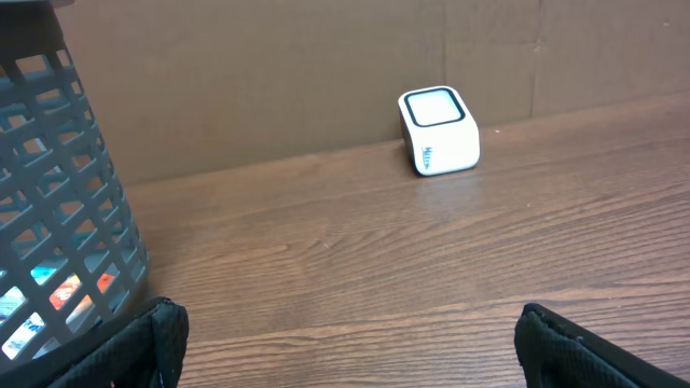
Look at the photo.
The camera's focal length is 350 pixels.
Which one's nearer, the point at x=177, y=362 or the point at x=541, y=120?
the point at x=177, y=362
Is the point at x=574, y=108 nearer than 90 centimetres to the camera or not?
yes
Between the point at x=83, y=82 and the point at x=177, y=362, what's the distance? [cm] No need to be exact. Spell it out.
sixty-seven centimetres
What distance is the point at x=240, y=77 from the camera at? [cm] No need to be exact. Spell it out.
fifty-eight centimetres
Give the depth of the point at x=342, y=163 relative to the camera. [cm] No need to be exact. Spell it out.
fifty-seven centimetres
